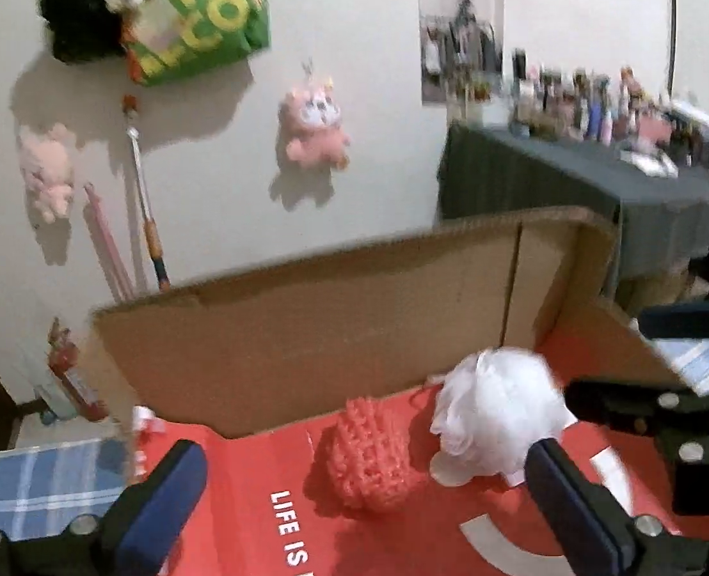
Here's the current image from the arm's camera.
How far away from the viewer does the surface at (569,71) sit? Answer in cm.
About 111.8 cm from the camera.
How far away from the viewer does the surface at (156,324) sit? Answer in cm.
About 20.7 cm from the camera.
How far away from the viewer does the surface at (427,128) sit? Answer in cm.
About 113.1 cm from the camera.
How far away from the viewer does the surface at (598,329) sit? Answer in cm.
About 27.6 cm from the camera.
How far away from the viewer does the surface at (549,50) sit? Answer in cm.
About 106.3 cm from the camera.
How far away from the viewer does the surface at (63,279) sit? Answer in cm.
About 101.4 cm from the camera.
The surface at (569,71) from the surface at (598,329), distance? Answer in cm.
Looks like 131.9 cm.
